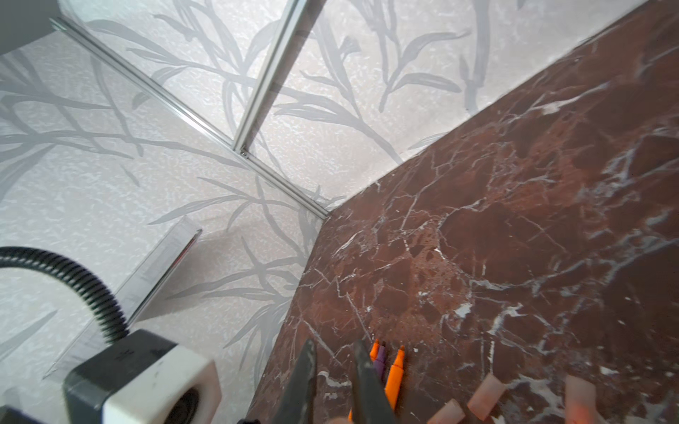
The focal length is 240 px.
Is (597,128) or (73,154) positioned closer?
(597,128)

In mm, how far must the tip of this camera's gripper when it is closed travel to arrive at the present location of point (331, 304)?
459

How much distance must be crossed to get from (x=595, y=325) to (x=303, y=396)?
0.256m

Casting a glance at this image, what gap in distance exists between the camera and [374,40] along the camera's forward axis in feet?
1.560

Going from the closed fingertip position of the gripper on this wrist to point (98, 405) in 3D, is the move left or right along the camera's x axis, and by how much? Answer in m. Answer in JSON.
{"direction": "left", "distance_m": 0.077}

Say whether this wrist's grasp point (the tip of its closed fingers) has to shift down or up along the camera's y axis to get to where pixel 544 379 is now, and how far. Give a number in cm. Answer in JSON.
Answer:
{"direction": "down", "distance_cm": 7.9}

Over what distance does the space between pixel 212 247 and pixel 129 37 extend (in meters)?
0.589

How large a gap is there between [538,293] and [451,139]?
0.342 metres

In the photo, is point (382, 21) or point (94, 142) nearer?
point (382, 21)

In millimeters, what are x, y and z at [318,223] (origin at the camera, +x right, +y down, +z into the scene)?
(-47, 35, 954)

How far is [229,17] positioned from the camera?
0.535m

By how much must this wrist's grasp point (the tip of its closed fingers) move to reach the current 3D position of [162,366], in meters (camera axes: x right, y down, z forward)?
(-0.066, 0.006, 0.000)

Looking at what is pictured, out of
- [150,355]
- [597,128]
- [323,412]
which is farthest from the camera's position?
[597,128]

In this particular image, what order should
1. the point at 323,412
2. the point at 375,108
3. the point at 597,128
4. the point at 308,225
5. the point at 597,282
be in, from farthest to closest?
1. the point at 308,225
2. the point at 375,108
3. the point at 597,128
4. the point at 597,282
5. the point at 323,412

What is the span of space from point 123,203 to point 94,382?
728 millimetres

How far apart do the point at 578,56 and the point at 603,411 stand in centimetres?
42.2

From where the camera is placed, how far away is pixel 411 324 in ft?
1.093

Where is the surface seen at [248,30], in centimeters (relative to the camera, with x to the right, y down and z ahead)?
(-18.7, -39.1, 54.2)

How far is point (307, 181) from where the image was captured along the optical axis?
2.819ft

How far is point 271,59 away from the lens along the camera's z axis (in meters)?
0.537

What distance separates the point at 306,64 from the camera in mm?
556

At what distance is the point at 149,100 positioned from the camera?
74.9 centimetres

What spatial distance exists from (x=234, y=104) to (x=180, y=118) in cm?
21.8

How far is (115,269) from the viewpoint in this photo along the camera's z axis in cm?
58.9

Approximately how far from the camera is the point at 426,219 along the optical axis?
0.425m

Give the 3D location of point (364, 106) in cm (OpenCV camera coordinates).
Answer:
(8.2, -24.6, 58.4)

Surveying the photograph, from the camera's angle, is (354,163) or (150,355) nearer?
(150,355)
